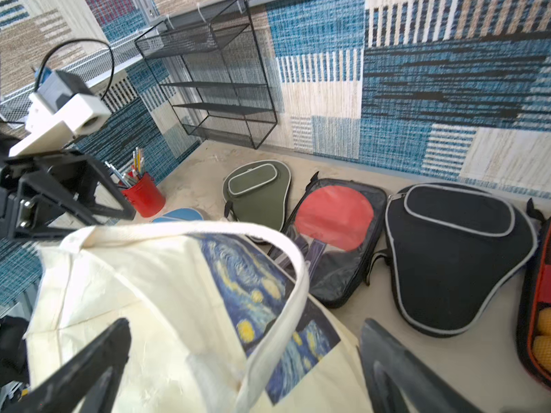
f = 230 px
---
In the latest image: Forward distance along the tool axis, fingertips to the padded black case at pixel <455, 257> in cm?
23.8 cm
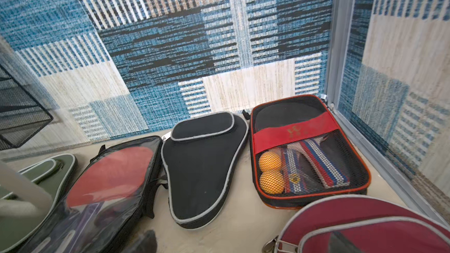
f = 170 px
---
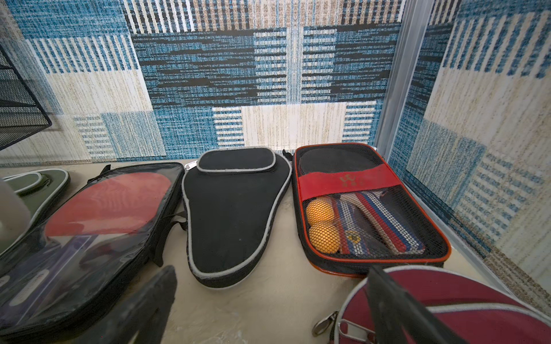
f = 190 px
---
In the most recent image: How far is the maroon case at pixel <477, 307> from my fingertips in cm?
18.6 cm
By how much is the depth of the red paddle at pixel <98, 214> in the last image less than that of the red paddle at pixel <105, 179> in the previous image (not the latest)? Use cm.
6.6 cm
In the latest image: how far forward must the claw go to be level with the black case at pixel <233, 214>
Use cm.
15.5 cm
